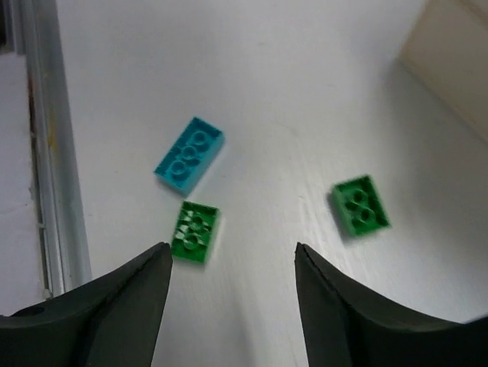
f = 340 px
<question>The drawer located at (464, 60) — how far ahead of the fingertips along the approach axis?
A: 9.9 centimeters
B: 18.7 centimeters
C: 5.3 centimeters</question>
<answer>B: 18.7 centimeters</answer>
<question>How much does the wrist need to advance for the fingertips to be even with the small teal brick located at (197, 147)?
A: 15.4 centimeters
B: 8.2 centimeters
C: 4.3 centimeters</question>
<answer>A: 15.4 centimeters</answer>
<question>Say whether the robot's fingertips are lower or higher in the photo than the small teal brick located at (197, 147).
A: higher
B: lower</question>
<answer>B: lower</answer>
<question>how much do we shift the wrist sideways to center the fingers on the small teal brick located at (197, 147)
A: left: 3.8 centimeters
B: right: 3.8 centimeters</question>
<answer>A: left: 3.8 centimeters</answer>
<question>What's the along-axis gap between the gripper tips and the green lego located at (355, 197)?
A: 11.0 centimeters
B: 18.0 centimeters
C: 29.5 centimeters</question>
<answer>A: 11.0 centimeters</answer>
